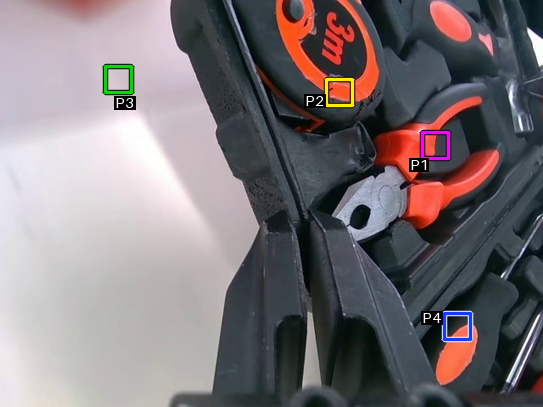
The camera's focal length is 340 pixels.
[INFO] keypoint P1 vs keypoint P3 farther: Keypoint P3.
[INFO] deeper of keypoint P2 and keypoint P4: Keypoint P4.
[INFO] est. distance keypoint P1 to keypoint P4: 7.3 cm.
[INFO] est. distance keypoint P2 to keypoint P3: 16.0 cm.
